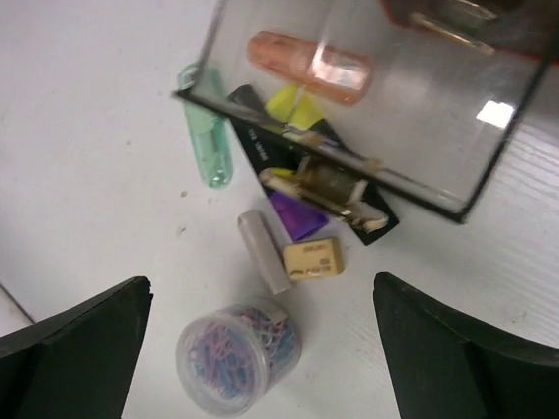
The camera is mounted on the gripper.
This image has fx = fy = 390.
required jaw opening for the orange highlighter at (336,74): 2.5 centimetres
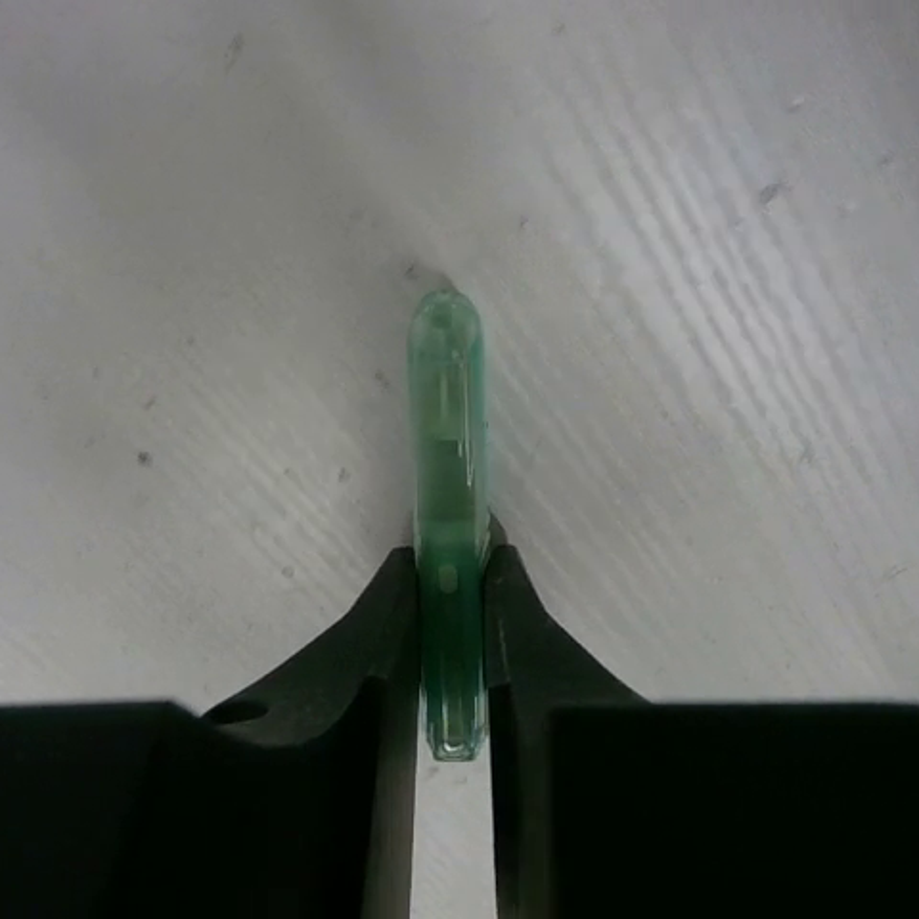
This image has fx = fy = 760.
required jaw opening for the slim translucent green stick at (447,330): 1.3 centimetres
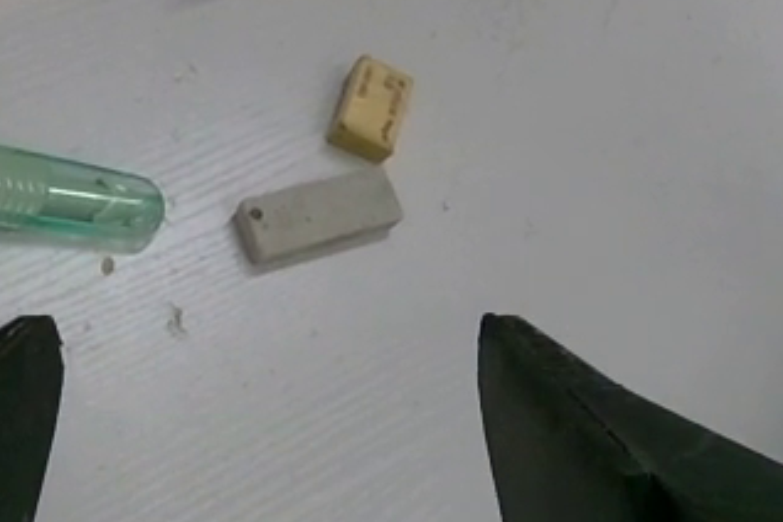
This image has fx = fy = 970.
required jaw opening for the small yellow block at (377,92): 2.3 centimetres
